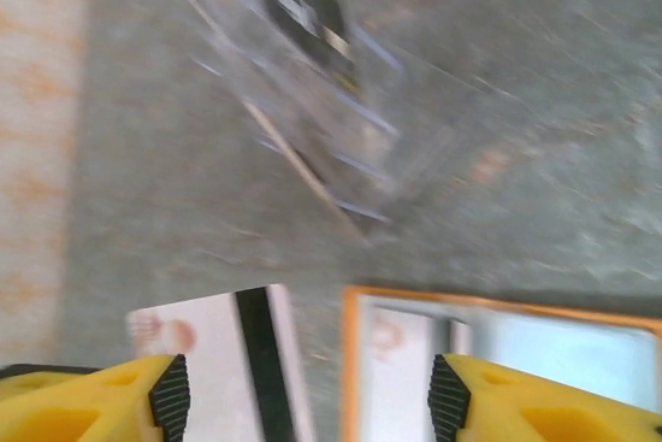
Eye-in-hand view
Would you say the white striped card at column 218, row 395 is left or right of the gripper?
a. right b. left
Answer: b
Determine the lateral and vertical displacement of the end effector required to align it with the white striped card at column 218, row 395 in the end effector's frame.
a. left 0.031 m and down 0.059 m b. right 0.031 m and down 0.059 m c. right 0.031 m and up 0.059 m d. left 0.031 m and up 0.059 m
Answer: a
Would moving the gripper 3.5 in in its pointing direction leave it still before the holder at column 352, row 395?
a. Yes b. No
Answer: a
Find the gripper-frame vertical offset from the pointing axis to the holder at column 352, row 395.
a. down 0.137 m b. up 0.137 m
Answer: a
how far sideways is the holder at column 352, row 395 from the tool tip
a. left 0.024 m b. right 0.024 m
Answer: b
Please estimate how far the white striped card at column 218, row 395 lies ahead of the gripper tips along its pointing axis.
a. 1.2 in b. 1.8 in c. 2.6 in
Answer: b
